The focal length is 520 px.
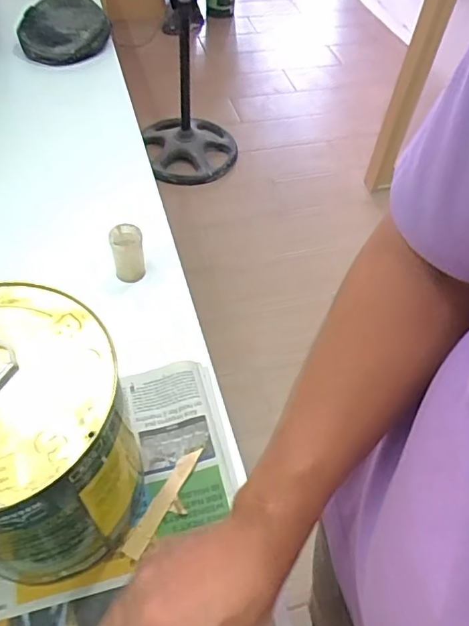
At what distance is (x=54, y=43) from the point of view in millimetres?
863

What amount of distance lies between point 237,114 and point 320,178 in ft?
1.330

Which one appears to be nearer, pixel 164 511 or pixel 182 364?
pixel 164 511

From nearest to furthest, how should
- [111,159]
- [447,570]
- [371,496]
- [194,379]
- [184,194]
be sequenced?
1. [447,570]
2. [371,496]
3. [194,379]
4. [111,159]
5. [184,194]

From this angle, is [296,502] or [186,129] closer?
[296,502]

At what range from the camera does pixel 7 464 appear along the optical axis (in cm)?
30.2

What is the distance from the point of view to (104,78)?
33.79 inches

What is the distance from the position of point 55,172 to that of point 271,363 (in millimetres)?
921

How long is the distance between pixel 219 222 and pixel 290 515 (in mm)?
1448

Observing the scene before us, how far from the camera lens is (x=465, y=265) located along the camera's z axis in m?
0.313

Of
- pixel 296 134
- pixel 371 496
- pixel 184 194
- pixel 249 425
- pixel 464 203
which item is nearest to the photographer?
pixel 464 203

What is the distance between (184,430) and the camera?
526 millimetres

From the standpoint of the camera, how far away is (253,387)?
4.931 feet

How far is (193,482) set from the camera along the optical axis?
49.7 centimetres

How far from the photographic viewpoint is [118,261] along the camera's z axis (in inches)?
24.07

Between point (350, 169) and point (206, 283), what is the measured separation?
2.944 feet

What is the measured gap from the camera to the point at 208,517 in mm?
481

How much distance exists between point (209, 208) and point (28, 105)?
971mm

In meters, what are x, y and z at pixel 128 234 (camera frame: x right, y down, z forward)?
(-0.129, -0.094, 0.624)

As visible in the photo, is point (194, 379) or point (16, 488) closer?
point (16, 488)

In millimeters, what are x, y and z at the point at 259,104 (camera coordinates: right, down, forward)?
(103, -861, 2133)

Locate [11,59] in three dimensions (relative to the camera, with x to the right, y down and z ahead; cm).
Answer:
(-38.1, -43.1, 87.6)

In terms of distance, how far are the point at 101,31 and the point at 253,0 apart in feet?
6.132
